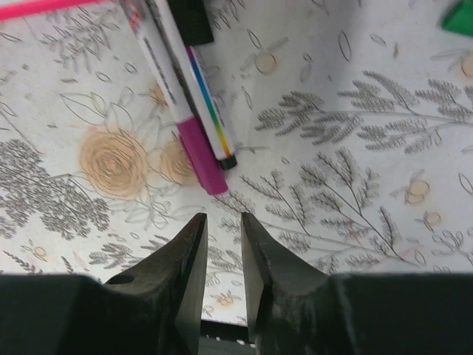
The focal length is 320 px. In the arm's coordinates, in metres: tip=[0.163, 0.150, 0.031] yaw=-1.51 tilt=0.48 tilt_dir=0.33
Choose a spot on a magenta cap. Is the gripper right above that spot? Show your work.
Magenta cap: at (210, 175)
Spot straight below the gripper: (231, 193)
Offset right in the picture ~ -0.010 m
Offset up in the picture ~ 0.014 m
Picture right, in the arm's axes = (cos(yaw), sin(yaw)) = (cos(-1.51), sin(-1.51)) = (0.061, -0.998)
Picture up, in the arm's axes = (-sin(yaw), cos(yaw)) = (0.998, 0.061)
Move = offset right * picture right + offset up * picture up = -0.010 * (0.061, -0.998) + 0.014 * (0.998, 0.061) = (0.013, 0.011) m
Target = tip + move = (0.163, 0.150) + (0.013, 0.011) = (0.176, 0.161) m
Length of the move = sqrt(0.013**2 + 0.011**2) = 0.017 m
Lined up (within 0.02 m)? 0.017 < 0.02, so yes
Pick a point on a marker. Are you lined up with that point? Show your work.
Marker: at (193, 137)
Spot straight below the gripper: (231, 193)
Offset right in the picture ~ -0.017 m
Offset up in the picture ~ 0.034 m
Picture right, in the arm's axes = (cos(yaw), sin(yaw)) = (cos(-1.51), sin(-1.51)) = (0.061, -0.998)
Picture up, in the arm's axes = (-sin(yaw), cos(yaw)) = (0.998, 0.061)
Move = offset right * picture right + offset up * picture up = -0.017 * (0.061, -0.998) + 0.034 * (0.998, 0.061) = (0.033, 0.019) m
Target = tip + move = (0.163, 0.150) + (0.033, 0.019) = (0.196, 0.169) m
Length of the move = sqrt(0.033**2 + 0.019**2) = 0.038 m
Lined up (within 0.02 m)? 0.038 >= 0.02, so no
